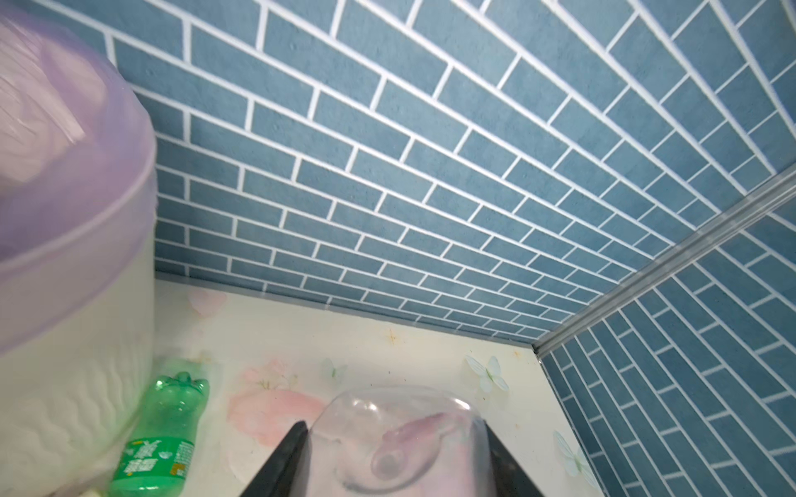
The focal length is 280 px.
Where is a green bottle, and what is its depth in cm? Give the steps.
Position in the image: (150, 473)
Edge pixels: (134, 429), (192, 451)
Span in pixels = sqrt((192 - 134)**2 + (451 - 429)**2) = 62 px
Physical span ~ 6.1 cm
Depth = focal length * physical span / span in pixels = 280 * 6.1 / 62 = 27.5 cm
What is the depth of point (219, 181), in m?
0.37
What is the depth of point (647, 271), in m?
0.64
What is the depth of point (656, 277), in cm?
62.6
